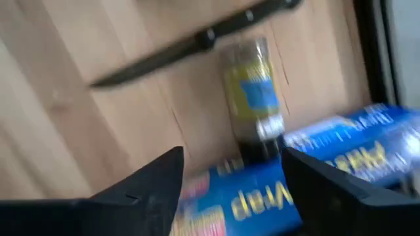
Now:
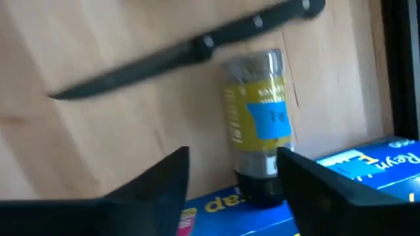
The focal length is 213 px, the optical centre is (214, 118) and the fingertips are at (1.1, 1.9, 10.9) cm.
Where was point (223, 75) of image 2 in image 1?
[222, 61]
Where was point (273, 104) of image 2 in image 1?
[260, 82]
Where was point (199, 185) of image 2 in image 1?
[210, 155]
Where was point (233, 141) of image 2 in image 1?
[232, 115]
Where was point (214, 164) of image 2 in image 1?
[220, 135]
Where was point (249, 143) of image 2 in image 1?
[244, 116]
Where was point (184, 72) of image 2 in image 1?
[192, 61]
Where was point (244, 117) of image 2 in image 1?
[238, 94]
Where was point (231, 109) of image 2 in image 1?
[229, 89]
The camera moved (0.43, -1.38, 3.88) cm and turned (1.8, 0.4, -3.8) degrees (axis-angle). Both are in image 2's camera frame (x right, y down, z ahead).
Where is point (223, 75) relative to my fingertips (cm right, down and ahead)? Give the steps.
Same point in image 1: (222, 61)
Lens distortion: small
With the camera's turn undone = (222, 61) rotated by (-1.8, -0.4, 3.8) degrees = (224, 69)
Shift in y = 69 - 75 = -6 px, too small to triangulate
Depth ≈ 17.0 cm
Right of the camera = (x - centre x) · depth / focal length = (223 - 214) · 17.0 / 213 = 0.7 cm
Down from the camera = (y - centre y) · depth / focal length = (75 - 118) · 17.0 / 213 = -3.4 cm
From the fingertips = (right, down, depth) - fingertips = (0.7, -3.4, 17.0) - (1.1, 1.9, 10.9) = (-0.4, -5.3, 6.1) cm
Is that point where the fingertips would close? no
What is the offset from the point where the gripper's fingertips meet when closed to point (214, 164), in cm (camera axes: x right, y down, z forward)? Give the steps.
Same point in image 1: (220, 135)
Lens distortion: small
With the camera's turn undone = (220, 135) rotated by (-1.8, -0.4, 3.8) degrees = (217, 142)
Shift in y = 142 - 164 = -22 px
Pixels from centre = 142 - 118 = 24 px
Depth = (focal length · move down - pixels from centre · move ahead) / shift = (213 · (-1.38) - 24 · 3.88) / (-22) = (-293.94 - 93.12) / (-22) = -387.06 / (-22) = 17.6 cm
Right of the camera = (x - centre x) · depth / focal length = (214 - 214) · 17.6 / 213 = 0.0 cm
Down from the camera = (y - centre y) · depth / focal length = (164 - 118) · 17.6 / 213 = 3.8 cm
From the fingertips = (right, down, depth) - fingertips = (0.0, 3.8, 17.6) - (1.1, 1.9, 10.9) = (-1.1, 1.9, 6.7) cm
Is that point where the fingertips would close? no
